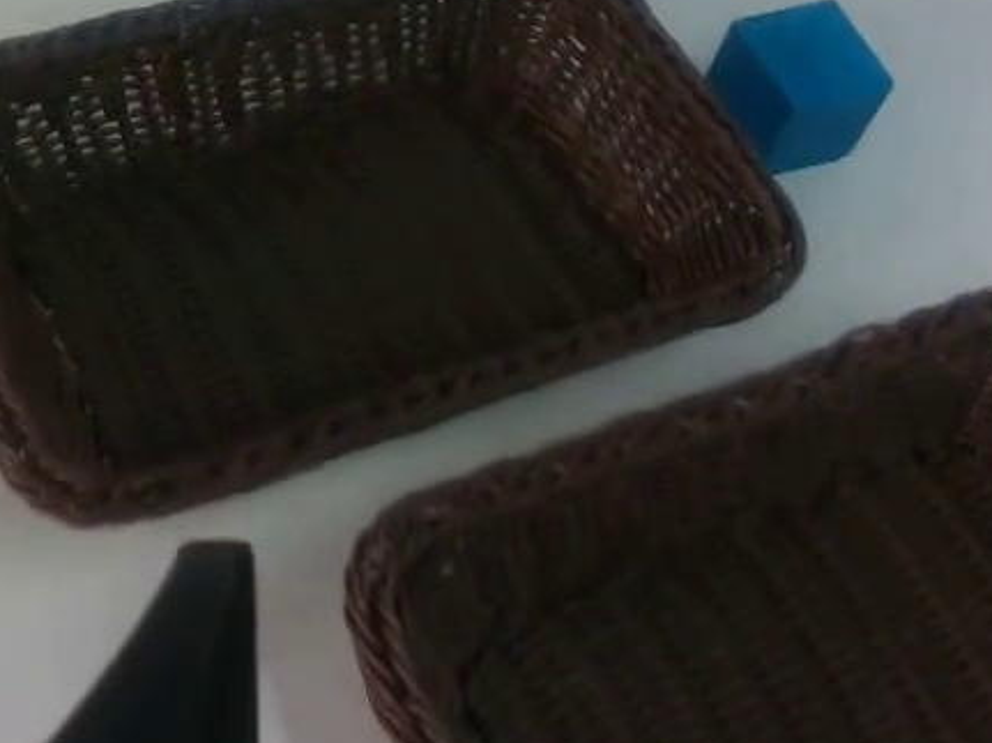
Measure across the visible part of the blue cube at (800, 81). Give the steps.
Actual span ≈ 7.2 cm
Edge pixels: (753, 14), (848, 150)
Span in the image = sqrt((848 - 753)^2 + (150 - 14)^2) = 166 px
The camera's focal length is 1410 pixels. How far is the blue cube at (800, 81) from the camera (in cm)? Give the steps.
Distance = focal length * actual span / span in the image = 1410 * 7.2 / 166 = 61.2 cm
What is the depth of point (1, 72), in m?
0.514
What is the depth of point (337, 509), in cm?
50.0
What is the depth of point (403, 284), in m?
0.538
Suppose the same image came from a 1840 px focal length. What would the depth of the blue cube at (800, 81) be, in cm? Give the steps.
Distance = focal length * actual span / span in the image = 1840 * 7.2 / 166 = 79.8 cm
